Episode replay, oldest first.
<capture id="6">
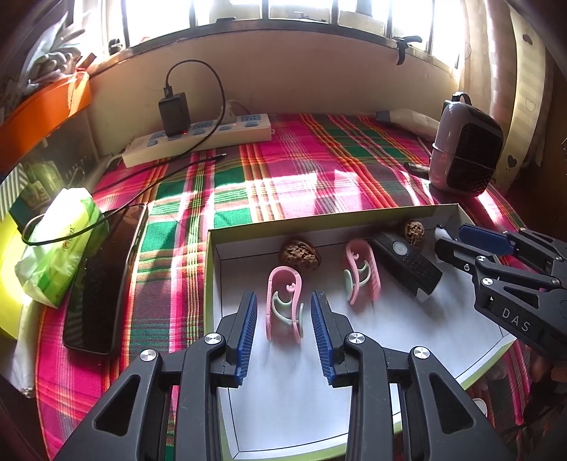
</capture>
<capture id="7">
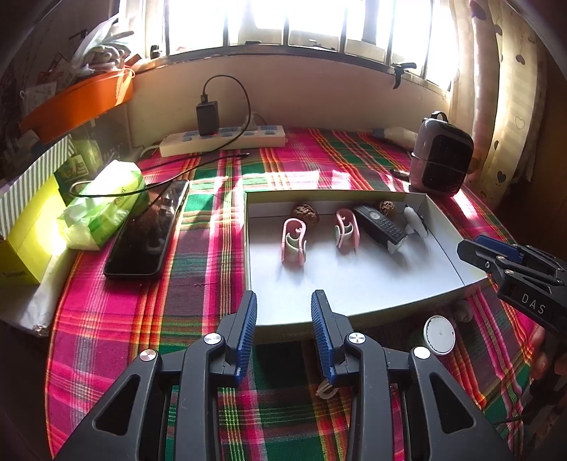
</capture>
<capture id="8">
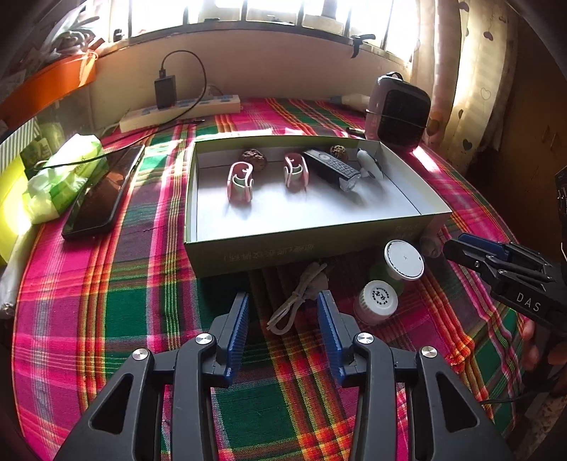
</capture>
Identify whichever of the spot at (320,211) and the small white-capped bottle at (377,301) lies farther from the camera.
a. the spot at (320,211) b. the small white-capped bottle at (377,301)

a

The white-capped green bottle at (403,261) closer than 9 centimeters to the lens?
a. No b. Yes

a

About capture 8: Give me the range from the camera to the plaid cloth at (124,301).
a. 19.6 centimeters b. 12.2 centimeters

b

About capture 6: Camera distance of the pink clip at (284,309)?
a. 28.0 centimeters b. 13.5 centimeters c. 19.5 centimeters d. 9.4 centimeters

b

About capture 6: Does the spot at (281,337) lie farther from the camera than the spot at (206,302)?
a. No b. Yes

b

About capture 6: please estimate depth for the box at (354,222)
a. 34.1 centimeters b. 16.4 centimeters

b

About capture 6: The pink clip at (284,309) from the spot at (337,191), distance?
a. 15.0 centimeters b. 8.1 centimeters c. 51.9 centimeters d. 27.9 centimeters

a

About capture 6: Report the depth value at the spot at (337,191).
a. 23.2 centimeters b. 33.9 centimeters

a

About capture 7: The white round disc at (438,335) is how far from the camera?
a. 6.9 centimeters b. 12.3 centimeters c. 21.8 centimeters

b

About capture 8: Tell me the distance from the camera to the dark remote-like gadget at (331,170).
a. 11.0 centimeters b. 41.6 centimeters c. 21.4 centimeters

c

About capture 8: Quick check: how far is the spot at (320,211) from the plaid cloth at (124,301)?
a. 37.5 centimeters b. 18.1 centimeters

b

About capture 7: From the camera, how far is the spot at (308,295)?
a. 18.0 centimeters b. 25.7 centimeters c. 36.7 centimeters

a

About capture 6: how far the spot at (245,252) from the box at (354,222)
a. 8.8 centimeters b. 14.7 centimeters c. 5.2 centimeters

a

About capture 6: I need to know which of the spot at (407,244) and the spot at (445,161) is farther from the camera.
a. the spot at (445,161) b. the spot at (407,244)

a

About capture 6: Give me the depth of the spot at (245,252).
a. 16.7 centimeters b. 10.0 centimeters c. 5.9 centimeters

a

